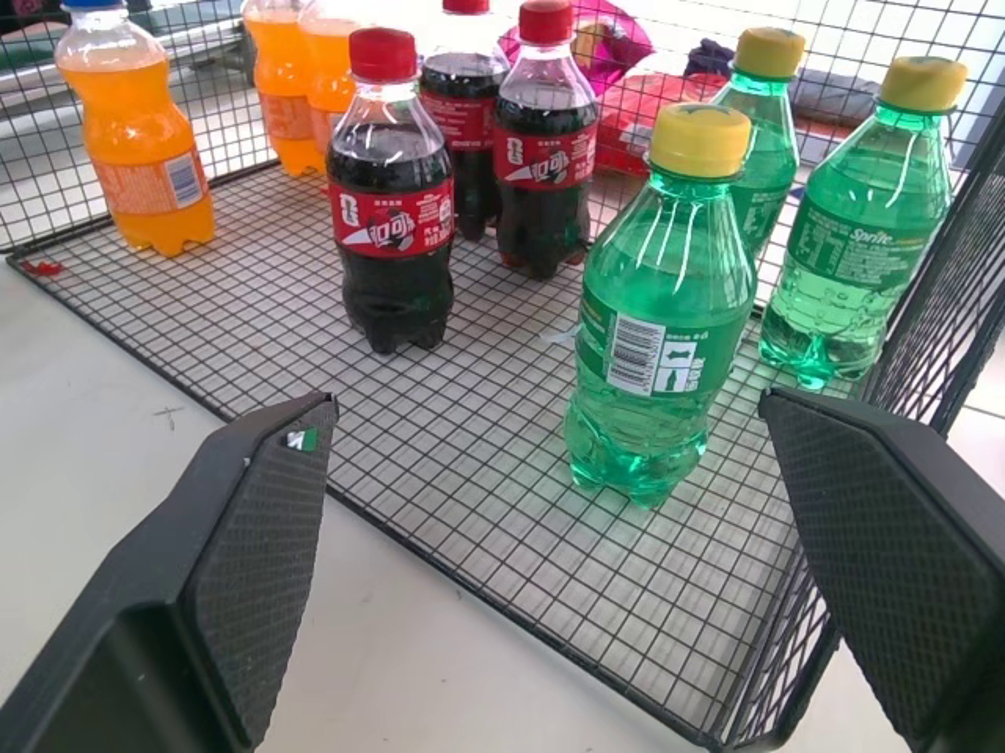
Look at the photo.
If the dark cola bottle @ 394,195 were in the middle of the frame, which direction, right or left, would the camera turn to put the green soda bottle @ 660,306 there instead? Right
In standard pixel coordinates, does the green soda bottle @ 660,306 have a larger x-coordinate than the dark cola bottle @ 394,195? Yes
